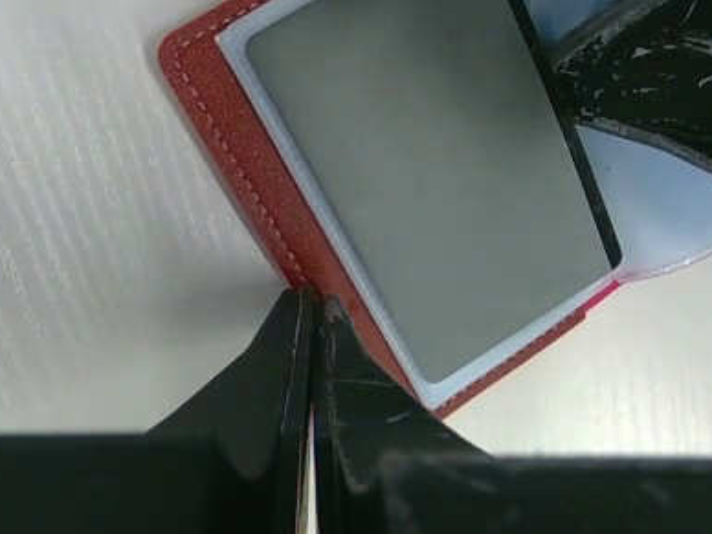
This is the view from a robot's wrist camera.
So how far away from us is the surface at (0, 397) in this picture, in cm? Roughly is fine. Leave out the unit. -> 13
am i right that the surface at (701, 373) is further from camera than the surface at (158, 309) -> Yes
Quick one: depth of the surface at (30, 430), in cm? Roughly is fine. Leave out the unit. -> 14
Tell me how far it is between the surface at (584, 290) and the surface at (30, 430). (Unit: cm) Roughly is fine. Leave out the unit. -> 12
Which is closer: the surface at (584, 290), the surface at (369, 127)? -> surface at (369, 127)
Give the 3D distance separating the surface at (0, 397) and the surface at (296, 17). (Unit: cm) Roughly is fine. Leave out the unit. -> 9
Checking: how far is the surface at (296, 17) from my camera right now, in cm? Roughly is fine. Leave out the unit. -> 13
